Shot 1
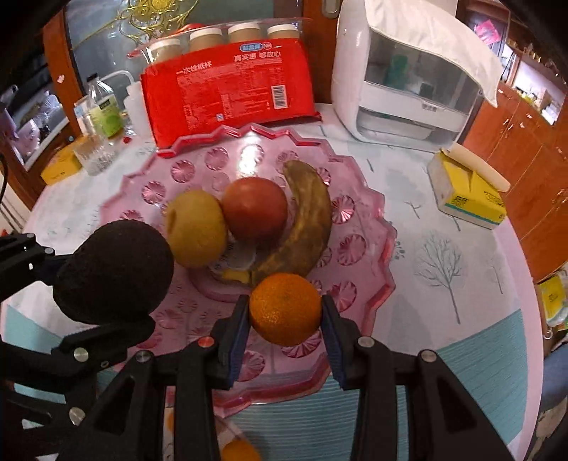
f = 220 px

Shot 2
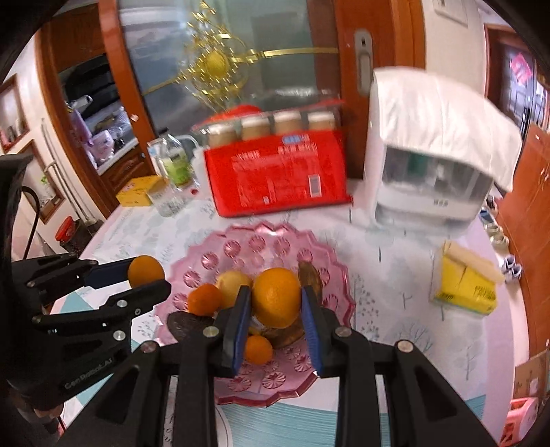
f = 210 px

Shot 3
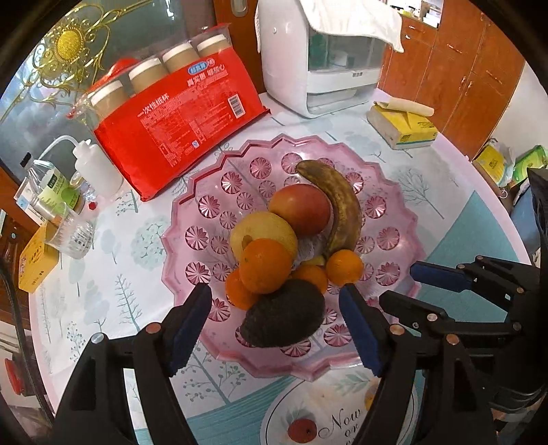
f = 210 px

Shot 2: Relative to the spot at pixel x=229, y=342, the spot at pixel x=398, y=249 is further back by eleven inches.
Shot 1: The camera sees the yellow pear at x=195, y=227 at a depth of six inches.
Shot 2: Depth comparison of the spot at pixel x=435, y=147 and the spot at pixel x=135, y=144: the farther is the spot at pixel x=135, y=144.
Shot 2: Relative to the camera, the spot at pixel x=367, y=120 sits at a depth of fifteen inches.
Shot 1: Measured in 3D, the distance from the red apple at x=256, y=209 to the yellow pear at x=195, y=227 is two inches.
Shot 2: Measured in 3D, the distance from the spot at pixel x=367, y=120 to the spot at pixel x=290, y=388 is twenty inches.
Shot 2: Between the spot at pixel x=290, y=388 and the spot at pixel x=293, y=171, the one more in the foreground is the spot at pixel x=290, y=388.
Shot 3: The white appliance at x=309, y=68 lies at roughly ten inches from the camera.
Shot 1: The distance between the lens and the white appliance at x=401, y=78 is eight inches.
